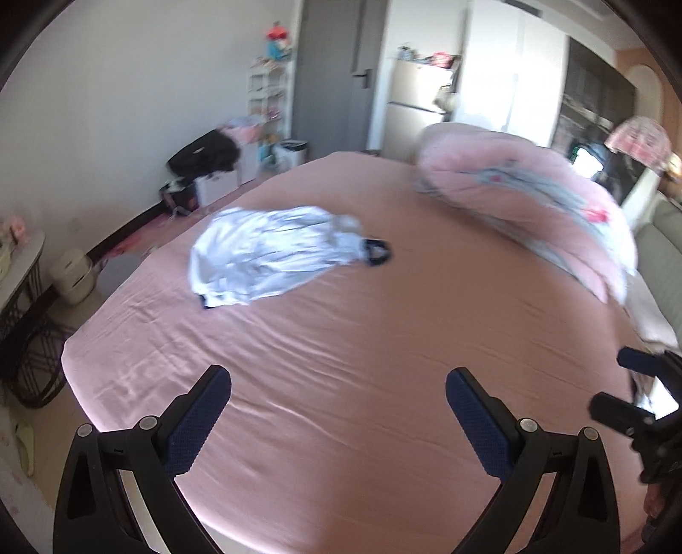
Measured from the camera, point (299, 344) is 38.7 cm away.
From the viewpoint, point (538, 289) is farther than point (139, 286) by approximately 12.9 cm.
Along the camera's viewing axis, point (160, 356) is 33.7 cm out.
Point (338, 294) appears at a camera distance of 47.5 cm.
